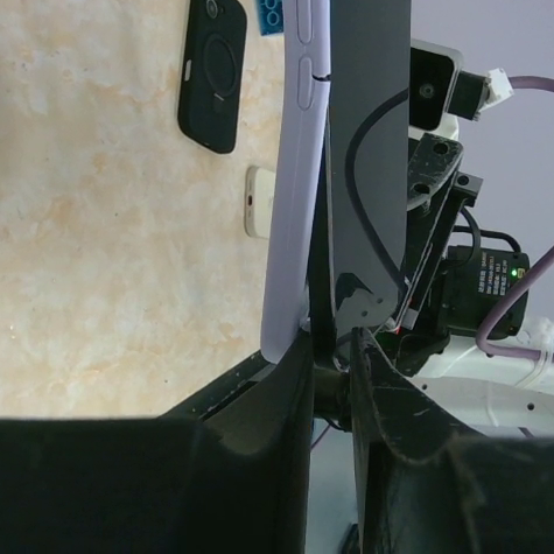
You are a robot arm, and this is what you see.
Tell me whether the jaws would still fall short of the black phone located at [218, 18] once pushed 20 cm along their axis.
yep
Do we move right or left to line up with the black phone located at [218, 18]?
left
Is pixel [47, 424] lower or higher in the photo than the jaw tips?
lower
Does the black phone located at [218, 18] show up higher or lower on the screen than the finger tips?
higher
